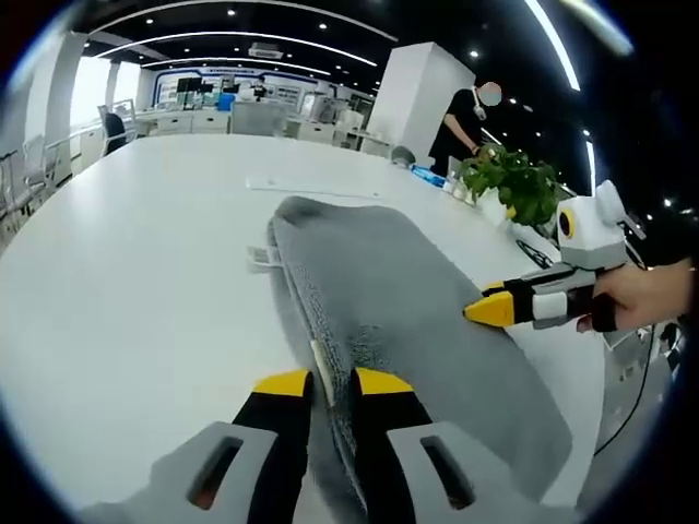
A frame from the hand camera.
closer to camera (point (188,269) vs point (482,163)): Point (188,269)
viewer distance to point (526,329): 8.7 inches
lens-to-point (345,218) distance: 9.7 inches
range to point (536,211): 19.7 inches
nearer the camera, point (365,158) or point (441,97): Point (365,158)
